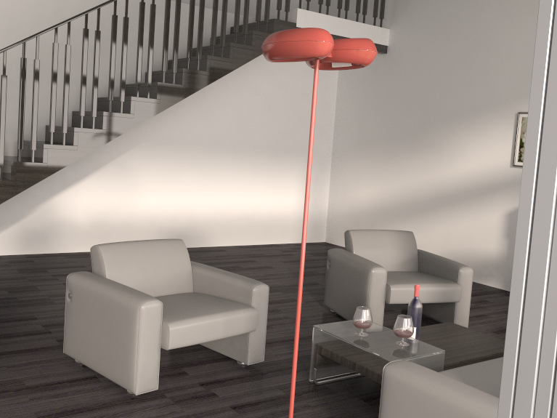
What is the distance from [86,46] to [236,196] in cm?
298

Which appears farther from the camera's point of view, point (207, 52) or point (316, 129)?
point (316, 129)

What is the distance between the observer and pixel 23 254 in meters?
7.13

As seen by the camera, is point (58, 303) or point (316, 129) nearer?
point (58, 303)

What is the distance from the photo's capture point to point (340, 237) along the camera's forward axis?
9214 mm

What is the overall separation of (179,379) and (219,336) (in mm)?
369

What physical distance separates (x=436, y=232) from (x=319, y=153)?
2280 mm

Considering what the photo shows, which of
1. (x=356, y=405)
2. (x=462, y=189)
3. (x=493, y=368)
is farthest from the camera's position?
(x=462, y=189)

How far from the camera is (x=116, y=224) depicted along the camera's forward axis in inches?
302

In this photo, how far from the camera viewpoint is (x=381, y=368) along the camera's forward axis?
347cm

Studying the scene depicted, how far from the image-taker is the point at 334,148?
367 inches

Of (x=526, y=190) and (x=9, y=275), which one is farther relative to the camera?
(x=9, y=275)

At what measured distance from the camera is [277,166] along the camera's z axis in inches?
348

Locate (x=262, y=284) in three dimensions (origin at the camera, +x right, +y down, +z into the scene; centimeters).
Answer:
(-10, 47, 403)

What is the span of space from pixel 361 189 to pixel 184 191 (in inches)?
95.6

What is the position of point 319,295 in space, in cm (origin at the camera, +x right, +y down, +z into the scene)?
(40, 82, 612)

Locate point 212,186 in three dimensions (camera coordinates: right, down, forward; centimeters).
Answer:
(-85, -29, 833)

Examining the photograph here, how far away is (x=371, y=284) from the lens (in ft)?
15.9

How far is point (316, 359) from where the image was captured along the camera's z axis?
3.83 meters

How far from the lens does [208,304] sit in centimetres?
392

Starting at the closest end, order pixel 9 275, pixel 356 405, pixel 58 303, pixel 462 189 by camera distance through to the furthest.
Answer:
pixel 356 405
pixel 58 303
pixel 9 275
pixel 462 189

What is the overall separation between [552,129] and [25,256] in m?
6.70

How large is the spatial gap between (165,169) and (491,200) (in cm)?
386
